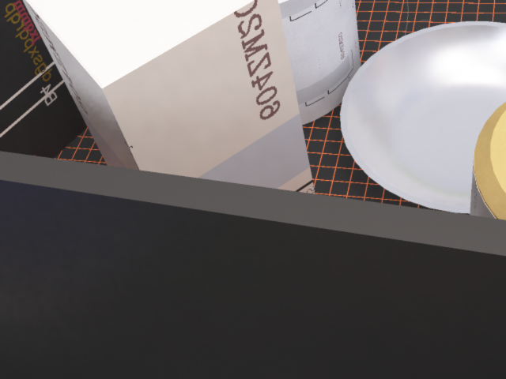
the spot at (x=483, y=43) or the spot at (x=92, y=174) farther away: The spot at (x=483, y=43).
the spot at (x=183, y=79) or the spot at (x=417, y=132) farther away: The spot at (x=417, y=132).
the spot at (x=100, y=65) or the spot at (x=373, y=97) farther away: The spot at (x=373, y=97).
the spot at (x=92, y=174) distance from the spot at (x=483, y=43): 27 cm.
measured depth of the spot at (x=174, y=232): 15 cm.
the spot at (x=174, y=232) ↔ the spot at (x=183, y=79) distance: 10 cm.
